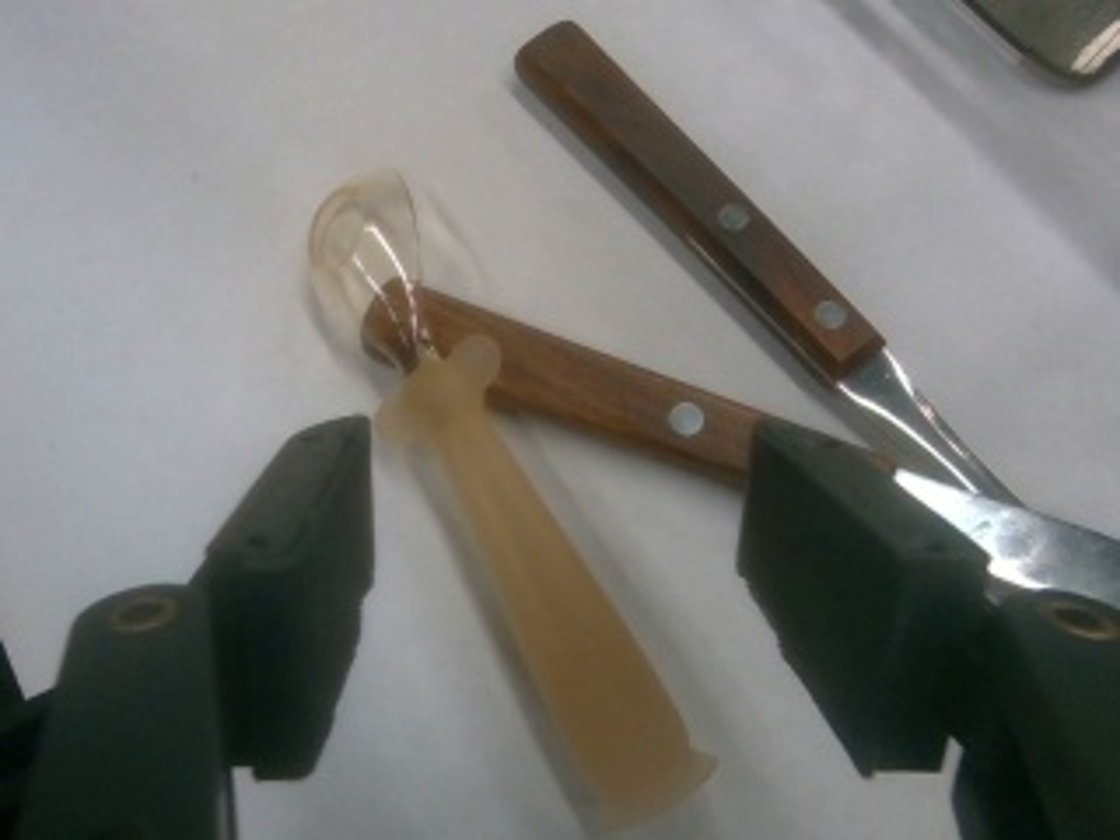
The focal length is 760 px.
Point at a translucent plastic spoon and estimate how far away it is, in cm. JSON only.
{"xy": [607, 698], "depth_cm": 12.0}
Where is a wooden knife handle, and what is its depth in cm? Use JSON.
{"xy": [568, 71], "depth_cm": 16.3}
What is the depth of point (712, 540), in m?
0.138
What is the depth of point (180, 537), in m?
0.140
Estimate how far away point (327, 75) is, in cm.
17.6
